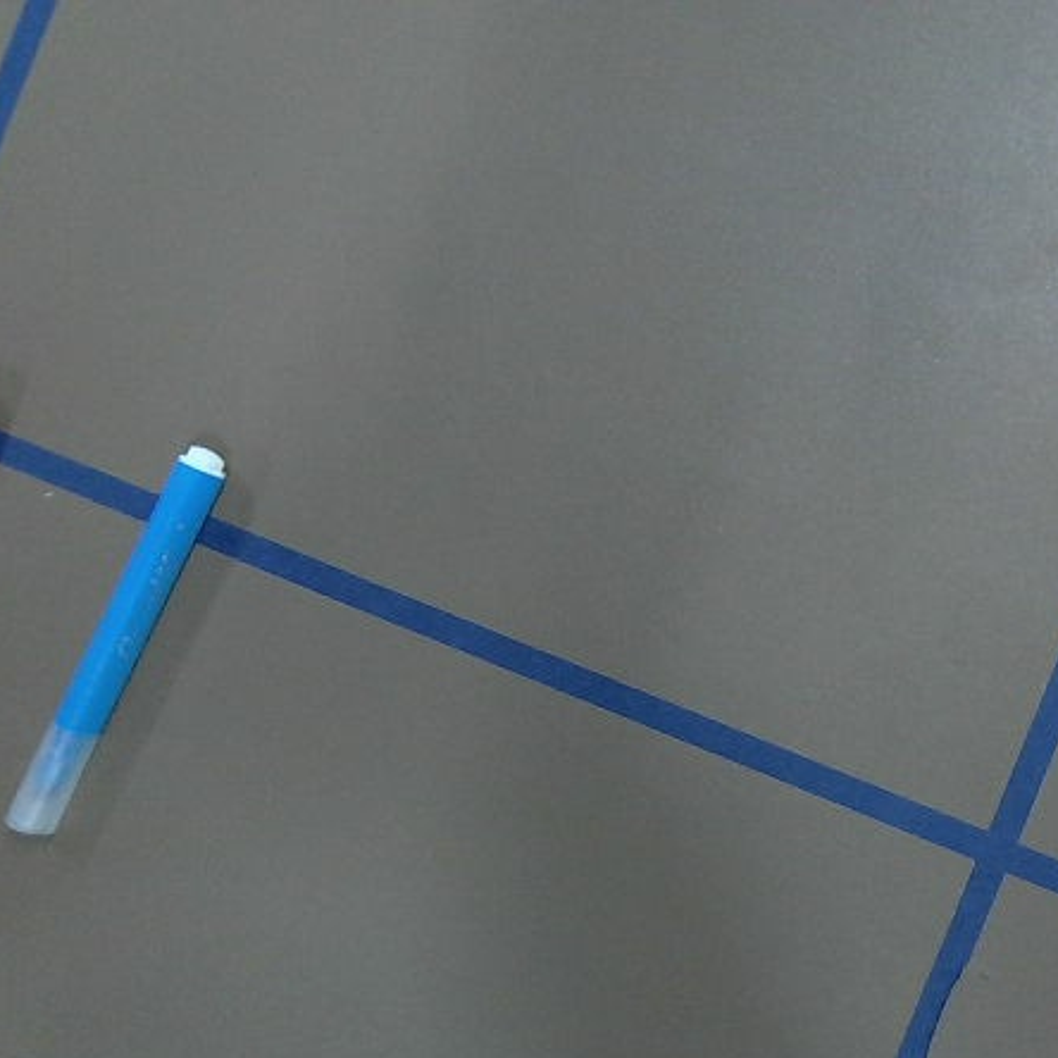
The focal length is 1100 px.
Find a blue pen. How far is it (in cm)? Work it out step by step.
Location: (196, 482)
Endpoints: (25, 832), (211, 451)
Apparent size = √((211 - 25)² + (832 - 451)²) = 424 px
True size ≈ 13.5 cm
Depth = focal length · true size / apparent size = 1100 · 13.5 / 424 = 35.0 cm
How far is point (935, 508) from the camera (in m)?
0.35
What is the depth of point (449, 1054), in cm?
35.4
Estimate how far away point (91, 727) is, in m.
0.35
